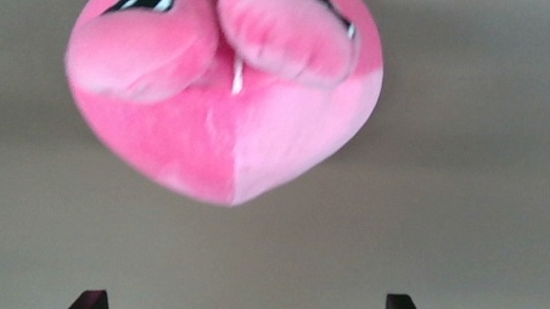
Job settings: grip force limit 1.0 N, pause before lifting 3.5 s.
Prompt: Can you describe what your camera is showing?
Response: A pink heart-shaped plush toy with two rounded parts on its front rests on a plain grey surface, with two dark gripper tips at the bottom edge.

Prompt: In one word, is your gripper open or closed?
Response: Open

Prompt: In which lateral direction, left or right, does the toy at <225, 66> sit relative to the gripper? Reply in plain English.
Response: With respect to the fingers, the toy at <225, 66> is located on the left.

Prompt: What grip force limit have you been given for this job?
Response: 1.0 N

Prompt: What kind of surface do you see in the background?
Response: A plain grey surface

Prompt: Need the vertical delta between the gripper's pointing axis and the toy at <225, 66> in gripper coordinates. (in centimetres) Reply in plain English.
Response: Relative to where the jaws point in the wrist view, the toy at <225, 66> is 8.4cm up.

